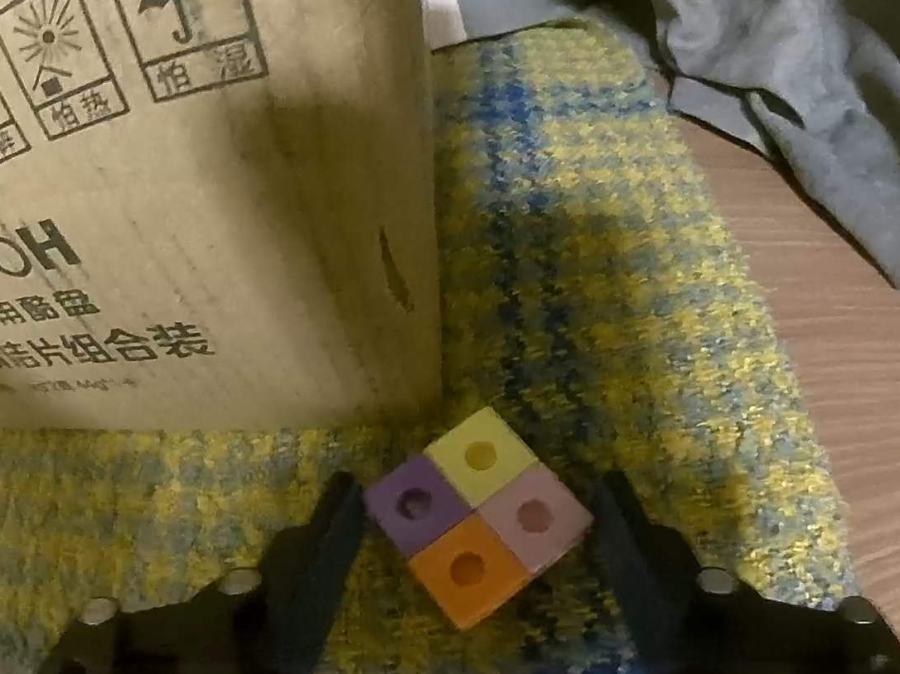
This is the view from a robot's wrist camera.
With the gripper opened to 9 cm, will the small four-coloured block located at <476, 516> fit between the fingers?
yes
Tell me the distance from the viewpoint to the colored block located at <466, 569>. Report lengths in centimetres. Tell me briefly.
Close to 10.7 cm.
